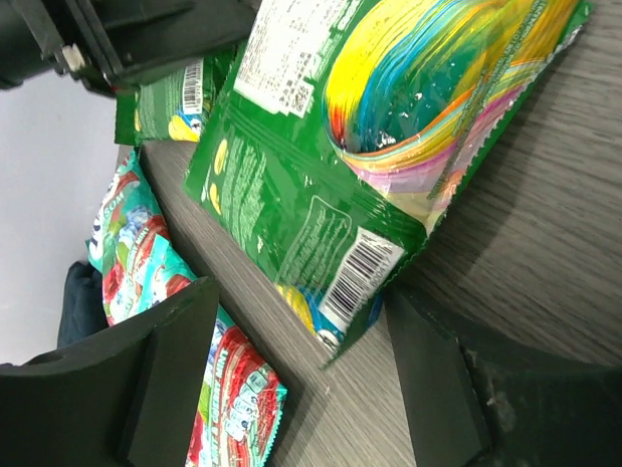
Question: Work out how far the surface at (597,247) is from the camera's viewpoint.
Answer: 104 mm.

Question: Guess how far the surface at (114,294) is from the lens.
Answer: 331 mm.

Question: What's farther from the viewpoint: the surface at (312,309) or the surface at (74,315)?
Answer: The surface at (74,315).

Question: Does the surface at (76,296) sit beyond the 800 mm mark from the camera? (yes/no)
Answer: No.

